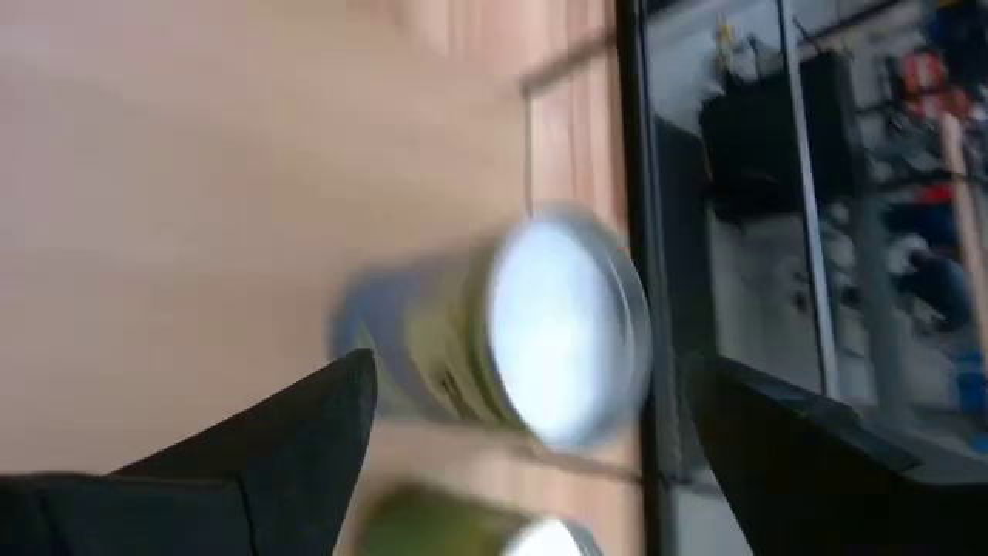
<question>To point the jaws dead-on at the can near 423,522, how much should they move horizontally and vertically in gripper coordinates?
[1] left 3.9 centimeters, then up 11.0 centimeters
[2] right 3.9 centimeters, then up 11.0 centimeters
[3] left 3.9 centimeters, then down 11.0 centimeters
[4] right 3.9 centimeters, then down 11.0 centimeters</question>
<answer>[3] left 3.9 centimeters, then down 11.0 centimeters</answer>
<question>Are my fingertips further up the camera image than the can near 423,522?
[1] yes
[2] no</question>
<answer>[1] yes</answer>
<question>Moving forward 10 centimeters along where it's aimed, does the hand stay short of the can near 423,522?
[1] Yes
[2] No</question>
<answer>[2] No</answer>
